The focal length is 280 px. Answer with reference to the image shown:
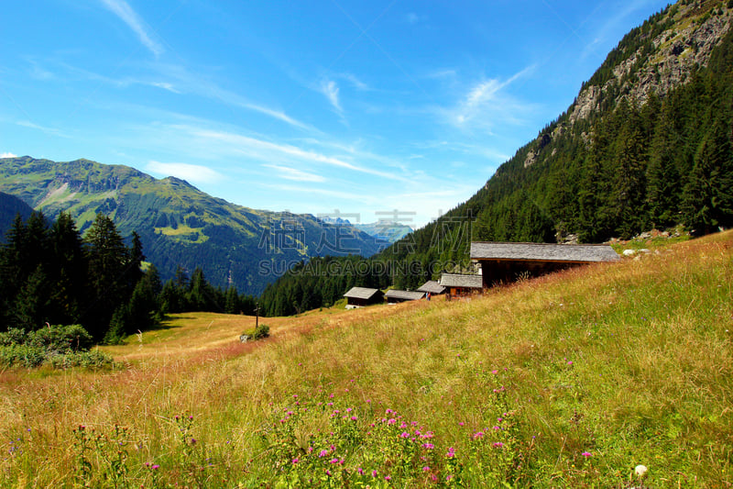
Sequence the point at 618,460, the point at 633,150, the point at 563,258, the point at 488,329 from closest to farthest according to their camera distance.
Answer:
the point at 618,460 → the point at 488,329 → the point at 563,258 → the point at 633,150

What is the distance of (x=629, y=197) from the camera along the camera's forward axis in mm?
45438

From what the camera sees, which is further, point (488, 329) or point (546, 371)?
point (488, 329)

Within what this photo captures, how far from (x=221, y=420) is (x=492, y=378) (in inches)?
179

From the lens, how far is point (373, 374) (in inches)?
250

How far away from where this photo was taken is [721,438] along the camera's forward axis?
2.87 m

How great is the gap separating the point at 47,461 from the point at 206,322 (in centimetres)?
5372

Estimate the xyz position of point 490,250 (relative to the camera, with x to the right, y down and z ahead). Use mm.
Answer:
(8679, 448, 19828)

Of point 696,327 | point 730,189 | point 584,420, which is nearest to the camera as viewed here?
point 584,420

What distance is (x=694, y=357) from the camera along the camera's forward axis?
404cm

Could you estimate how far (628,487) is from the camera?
258 centimetres

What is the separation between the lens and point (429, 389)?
5.48 m

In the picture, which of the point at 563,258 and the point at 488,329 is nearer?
the point at 488,329

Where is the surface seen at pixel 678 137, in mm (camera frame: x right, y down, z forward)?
(48292, -16594, 43906)

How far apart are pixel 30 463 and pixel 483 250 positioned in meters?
20.7

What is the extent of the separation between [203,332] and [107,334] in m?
11.7

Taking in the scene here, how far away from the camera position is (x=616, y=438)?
3381mm

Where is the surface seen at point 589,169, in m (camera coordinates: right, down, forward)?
(44.34, -14.93, 56.38)

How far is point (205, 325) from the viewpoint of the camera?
46.9 m

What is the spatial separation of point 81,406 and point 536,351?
789cm

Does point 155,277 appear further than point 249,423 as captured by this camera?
Yes

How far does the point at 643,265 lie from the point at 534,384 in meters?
8.45

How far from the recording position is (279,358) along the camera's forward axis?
880 cm
